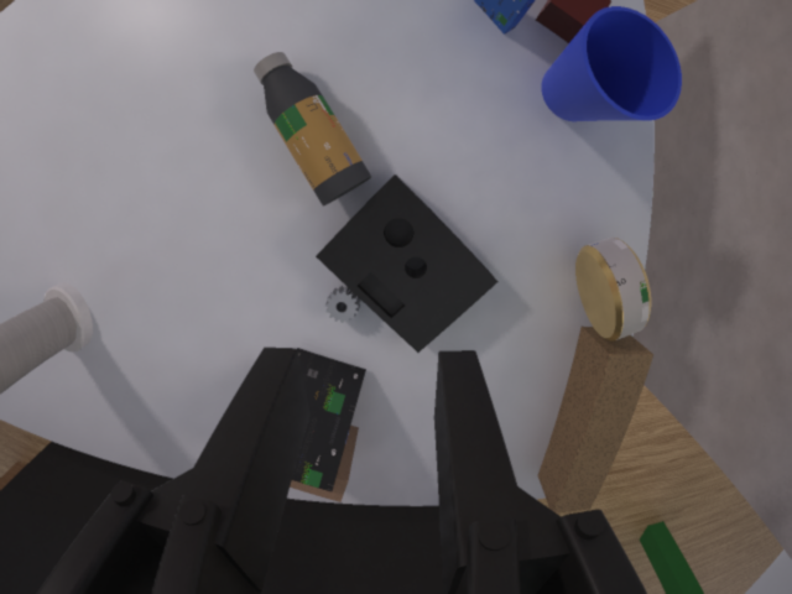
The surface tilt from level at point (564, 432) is 90°.
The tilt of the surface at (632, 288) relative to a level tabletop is 18°.
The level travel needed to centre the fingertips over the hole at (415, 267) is 0.024 metres.
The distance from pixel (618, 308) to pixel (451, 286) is 0.135 metres.
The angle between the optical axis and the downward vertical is 18°.
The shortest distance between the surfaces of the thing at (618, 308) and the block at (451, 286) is 0.078 metres.
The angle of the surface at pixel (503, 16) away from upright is 0°.
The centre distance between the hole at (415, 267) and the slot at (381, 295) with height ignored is 0.037 metres.
